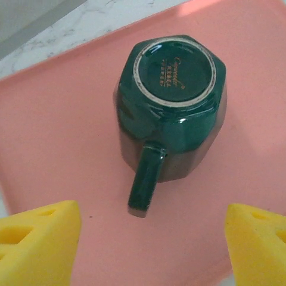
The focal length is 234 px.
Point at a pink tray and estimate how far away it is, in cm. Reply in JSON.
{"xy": [51, 137], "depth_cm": 23.3}
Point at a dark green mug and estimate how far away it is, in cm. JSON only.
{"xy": [171, 101], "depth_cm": 12.5}
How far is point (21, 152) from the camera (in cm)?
22.6
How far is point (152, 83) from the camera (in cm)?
12.9
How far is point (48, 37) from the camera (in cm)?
28.2
